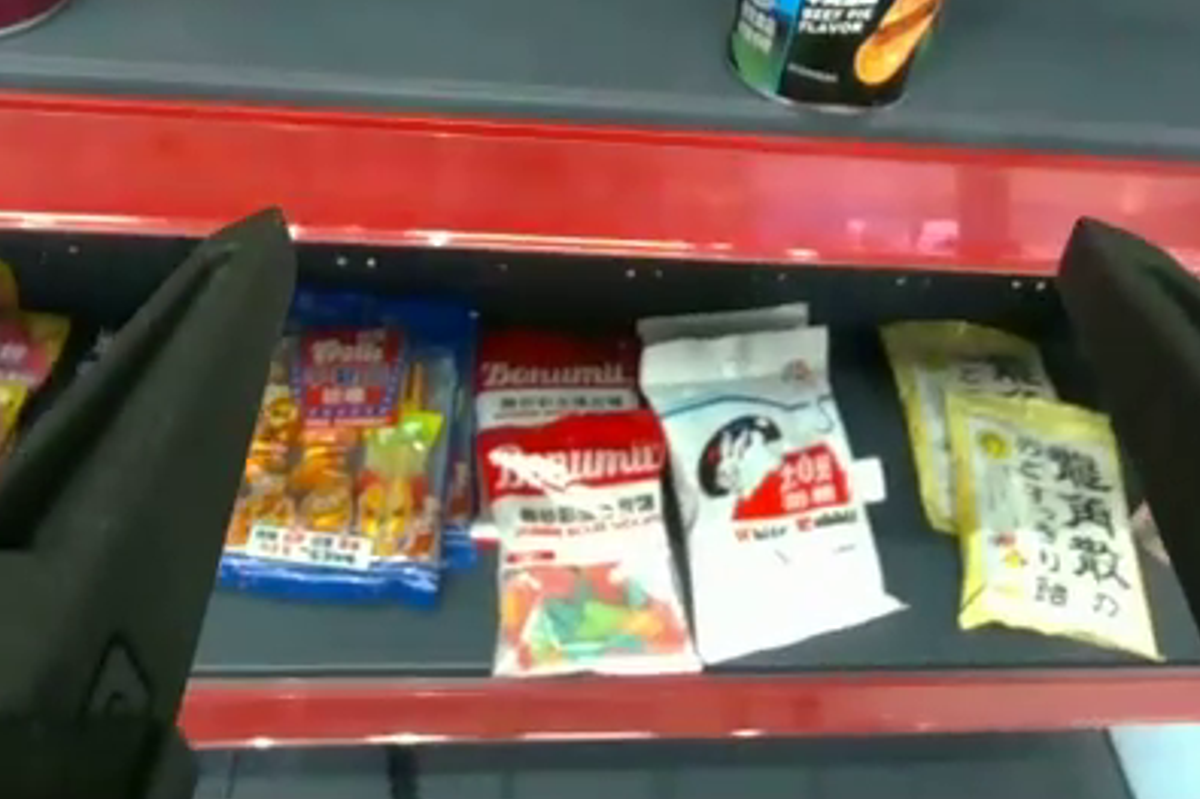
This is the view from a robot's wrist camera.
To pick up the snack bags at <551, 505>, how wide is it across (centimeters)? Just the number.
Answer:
10.4
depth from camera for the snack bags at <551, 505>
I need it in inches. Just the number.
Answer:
24.9
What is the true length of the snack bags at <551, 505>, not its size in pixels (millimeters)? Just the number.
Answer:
161
